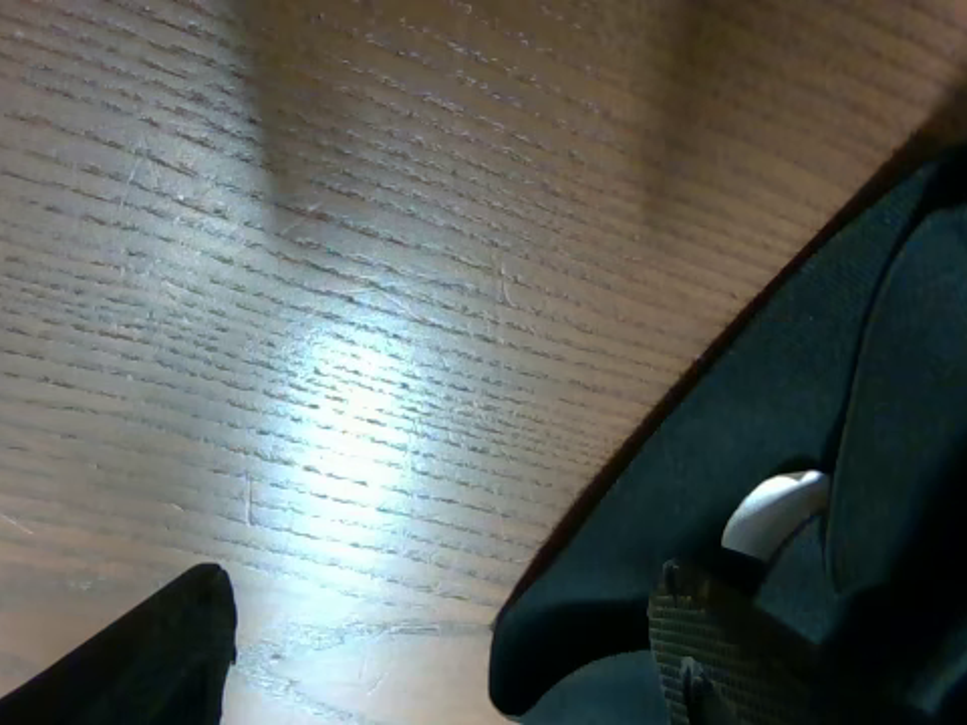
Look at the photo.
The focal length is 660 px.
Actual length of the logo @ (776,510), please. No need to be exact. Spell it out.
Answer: One inch.
